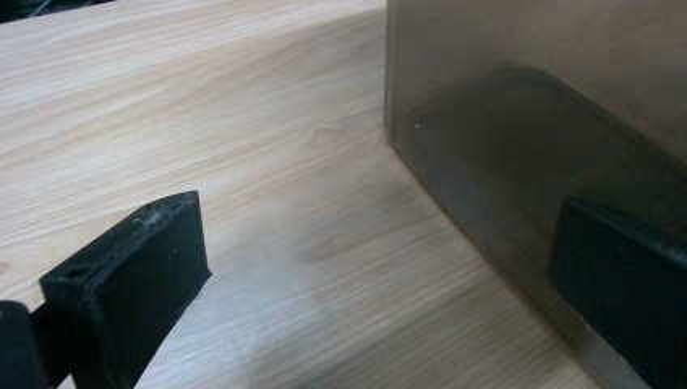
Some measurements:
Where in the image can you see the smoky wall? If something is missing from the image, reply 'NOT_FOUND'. (527, 98)
